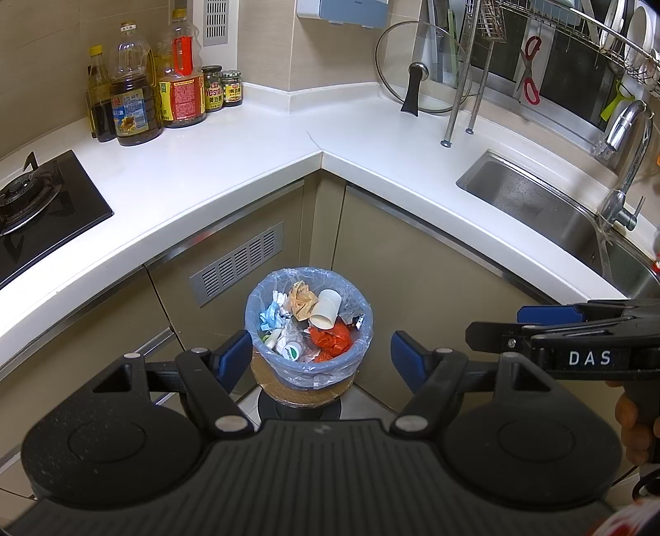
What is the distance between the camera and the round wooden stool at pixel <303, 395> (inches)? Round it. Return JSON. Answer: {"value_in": 25}
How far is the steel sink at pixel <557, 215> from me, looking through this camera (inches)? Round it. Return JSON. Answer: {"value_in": 25}
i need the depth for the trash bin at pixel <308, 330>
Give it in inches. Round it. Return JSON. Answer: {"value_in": 23}
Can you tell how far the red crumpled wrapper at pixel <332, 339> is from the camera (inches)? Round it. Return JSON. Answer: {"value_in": 22}
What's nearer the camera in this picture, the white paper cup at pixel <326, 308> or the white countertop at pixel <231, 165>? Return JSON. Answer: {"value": "white countertop"}
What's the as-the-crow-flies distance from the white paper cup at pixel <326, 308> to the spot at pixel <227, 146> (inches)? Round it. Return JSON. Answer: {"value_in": 15}
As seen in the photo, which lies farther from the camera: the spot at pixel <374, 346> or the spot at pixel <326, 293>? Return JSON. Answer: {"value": "spot at pixel <374, 346>"}
